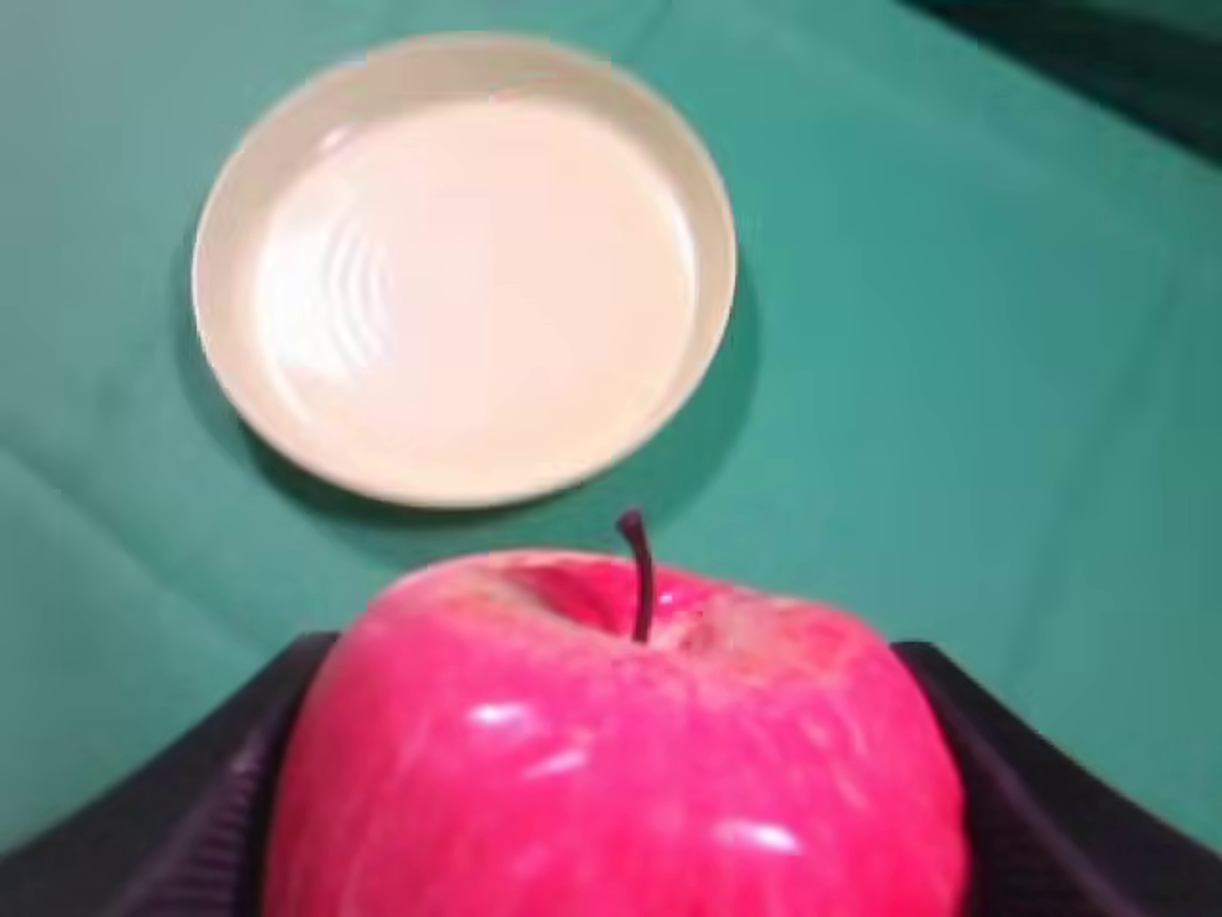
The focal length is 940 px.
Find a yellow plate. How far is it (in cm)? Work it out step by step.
Position in the image: (468, 270)
Edges: (191, 270), (734, 270)
Span in pixels = 734 - 191 = 543 px
Real span ~ 18.1 cm
Distance from the camera = focal length * real span / span in pixels = 940 * 18.1 / 543 = 31.3 cm
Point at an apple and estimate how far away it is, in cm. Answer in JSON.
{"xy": [621, 753], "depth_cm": 7.3}
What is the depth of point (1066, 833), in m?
0.077
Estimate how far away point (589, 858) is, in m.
0.068
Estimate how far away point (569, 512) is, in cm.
30.5
